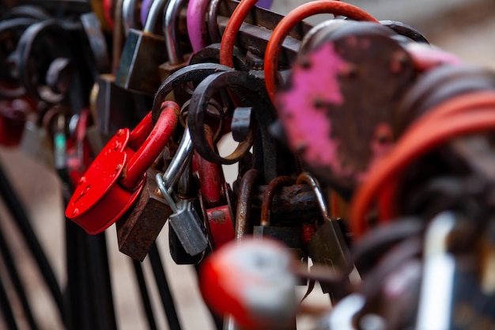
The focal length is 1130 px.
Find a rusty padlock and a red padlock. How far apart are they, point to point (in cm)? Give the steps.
Rusty padlock: at (151, 207), depth ≈ 63.3 cm
Red padlock: at (119, 172), depth ≈ 62.8 cm
Offset in the image plane ≈ 2.6 cm
Depth offset = 63.3 - 62.8 = 0.5 cm
Distance = sqrt(offset in the image plane^2 + depth offset^2) = sqrt(2.6^2 + 0.5^2) = 2.6 cm
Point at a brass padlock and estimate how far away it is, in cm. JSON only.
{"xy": [325, 235], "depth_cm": 58.6}
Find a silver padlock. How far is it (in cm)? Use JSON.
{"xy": [187, 225], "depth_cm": 61.7}
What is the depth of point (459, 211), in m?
0.433
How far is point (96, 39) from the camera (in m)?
0.825
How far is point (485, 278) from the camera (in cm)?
42.3
